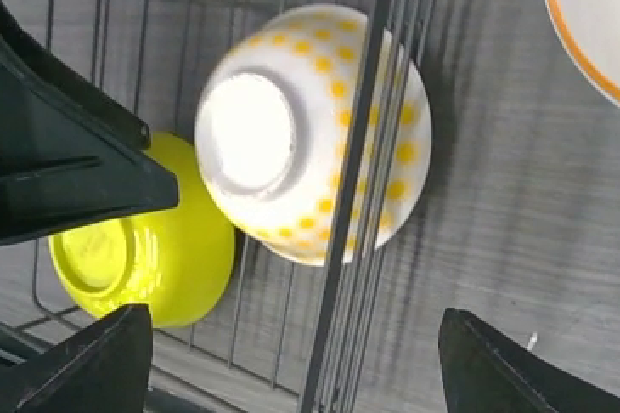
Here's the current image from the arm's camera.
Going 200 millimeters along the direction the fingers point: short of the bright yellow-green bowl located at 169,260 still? no
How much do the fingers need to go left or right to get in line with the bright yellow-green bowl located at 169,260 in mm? left by 65 millimeters
